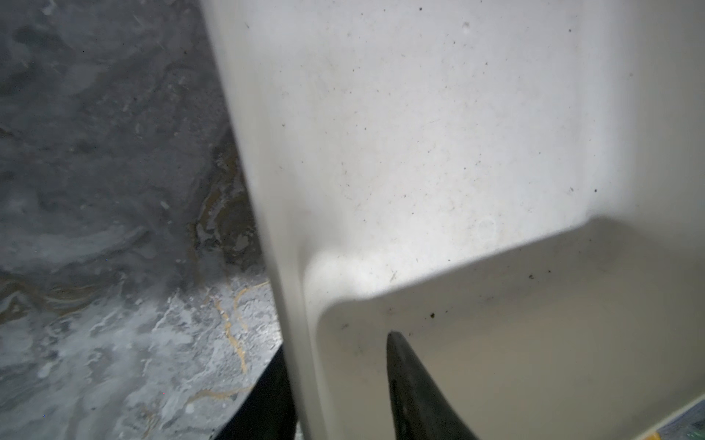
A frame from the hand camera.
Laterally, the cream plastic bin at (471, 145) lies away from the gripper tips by 69mm right.
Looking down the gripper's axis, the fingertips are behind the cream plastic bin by 72mm.
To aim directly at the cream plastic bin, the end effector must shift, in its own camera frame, up.
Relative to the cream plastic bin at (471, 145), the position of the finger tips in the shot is lower.
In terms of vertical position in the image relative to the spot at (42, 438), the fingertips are further up.
